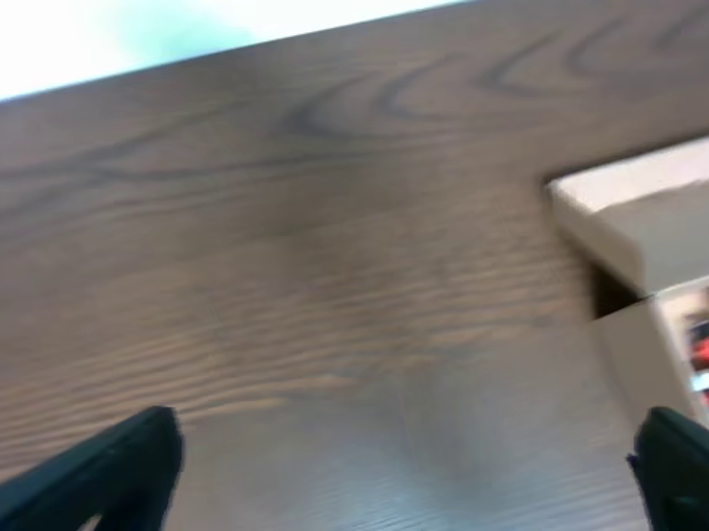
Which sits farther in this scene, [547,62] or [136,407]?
[547,62]

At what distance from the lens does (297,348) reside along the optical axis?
0.423 metres

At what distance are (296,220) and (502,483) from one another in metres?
0.291

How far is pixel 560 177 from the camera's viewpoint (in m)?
0.451

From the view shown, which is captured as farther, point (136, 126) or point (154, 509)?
point (136, 126)

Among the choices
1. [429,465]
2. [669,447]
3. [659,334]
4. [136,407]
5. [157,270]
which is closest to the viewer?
[669,447]

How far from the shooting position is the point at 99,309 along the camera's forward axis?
1.453ft

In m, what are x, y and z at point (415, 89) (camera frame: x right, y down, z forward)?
(0.063, -0.180, 0.484)

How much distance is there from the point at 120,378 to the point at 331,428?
0.606 feet

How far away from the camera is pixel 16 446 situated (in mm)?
416

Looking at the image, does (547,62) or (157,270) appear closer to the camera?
(157,270)

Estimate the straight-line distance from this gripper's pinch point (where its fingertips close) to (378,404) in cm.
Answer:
32.3

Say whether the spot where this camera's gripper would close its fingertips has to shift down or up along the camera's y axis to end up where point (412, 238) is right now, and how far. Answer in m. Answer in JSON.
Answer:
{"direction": "up", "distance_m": 0.059}

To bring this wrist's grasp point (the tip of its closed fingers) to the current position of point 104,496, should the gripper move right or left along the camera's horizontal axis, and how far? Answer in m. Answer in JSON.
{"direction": "left", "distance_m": 0.048}

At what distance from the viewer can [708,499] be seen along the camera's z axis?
0.227 feet

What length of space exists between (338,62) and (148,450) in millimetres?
473

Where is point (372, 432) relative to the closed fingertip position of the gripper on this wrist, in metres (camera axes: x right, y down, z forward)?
(0.008, 0.106, 0.306)

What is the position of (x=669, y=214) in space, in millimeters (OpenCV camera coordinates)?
(283, -46, 403)

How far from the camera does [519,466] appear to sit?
0.386 metres

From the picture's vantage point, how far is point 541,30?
0.496 meters

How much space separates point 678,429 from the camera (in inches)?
3.08

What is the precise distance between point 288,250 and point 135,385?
17.2 cm

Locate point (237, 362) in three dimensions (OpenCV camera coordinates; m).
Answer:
(-0.100, 0.083, 0.423)

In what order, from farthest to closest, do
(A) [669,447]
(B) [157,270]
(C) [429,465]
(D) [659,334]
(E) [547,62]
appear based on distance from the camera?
(E) [547,62]
(B) [157,270]
(C) [429,465]
(D) [659,334]
(A) [669,447]

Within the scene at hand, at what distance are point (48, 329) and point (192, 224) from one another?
0.494 ft

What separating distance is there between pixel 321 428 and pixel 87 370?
20.5cm

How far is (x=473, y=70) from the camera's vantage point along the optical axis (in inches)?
19.17
